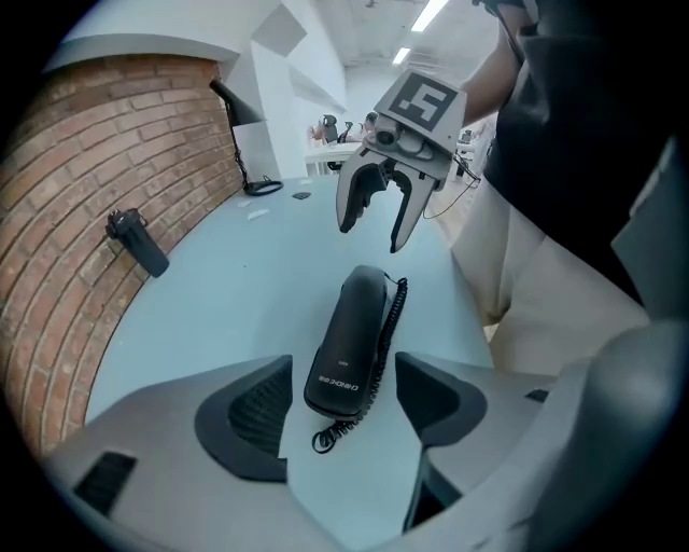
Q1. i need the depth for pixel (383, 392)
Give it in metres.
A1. Approximately 0.149 meters.

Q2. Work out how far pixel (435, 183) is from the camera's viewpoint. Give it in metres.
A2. 0.155 meters from the camera.

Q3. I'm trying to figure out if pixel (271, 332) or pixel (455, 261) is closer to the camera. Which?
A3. Pixel (271, 332) is nearer.

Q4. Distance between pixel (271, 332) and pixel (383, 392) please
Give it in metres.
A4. Best guess: 0.160 meters.

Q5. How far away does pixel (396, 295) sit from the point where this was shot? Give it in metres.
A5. It's 0.225 meters away.

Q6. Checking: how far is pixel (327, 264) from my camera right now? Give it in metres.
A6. Pixel (327, 264) sits about 0.285 meters away.

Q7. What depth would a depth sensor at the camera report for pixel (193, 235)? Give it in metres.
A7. I'd say 0.424 meters.

